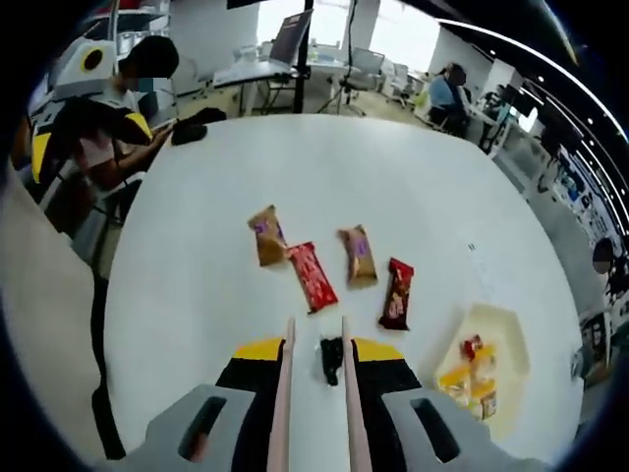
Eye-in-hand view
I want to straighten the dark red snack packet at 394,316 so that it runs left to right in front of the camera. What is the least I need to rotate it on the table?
71°
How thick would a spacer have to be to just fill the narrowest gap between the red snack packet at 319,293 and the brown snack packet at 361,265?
23 mm
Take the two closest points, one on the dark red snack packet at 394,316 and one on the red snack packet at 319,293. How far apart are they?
51 mm
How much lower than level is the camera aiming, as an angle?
53°
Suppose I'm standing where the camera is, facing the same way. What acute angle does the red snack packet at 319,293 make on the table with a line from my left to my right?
68°
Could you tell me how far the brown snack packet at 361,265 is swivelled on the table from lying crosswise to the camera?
83°
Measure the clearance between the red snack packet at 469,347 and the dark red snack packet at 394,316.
87 mm
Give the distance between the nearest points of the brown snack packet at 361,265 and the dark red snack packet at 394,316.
15 mm
